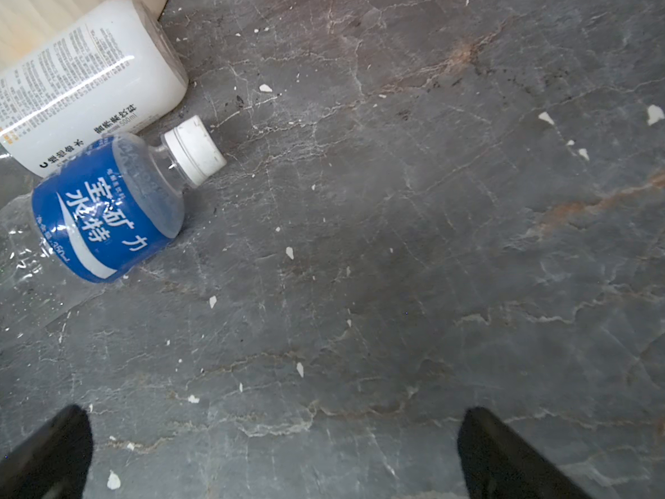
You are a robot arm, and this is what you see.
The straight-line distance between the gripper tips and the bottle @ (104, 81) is 0.19 m.
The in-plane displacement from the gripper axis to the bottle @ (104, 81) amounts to 0.09 m left and 0.05 m up.
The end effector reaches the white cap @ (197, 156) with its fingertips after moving 0.04 m left, 0.02 m up and 0.13 m forward.
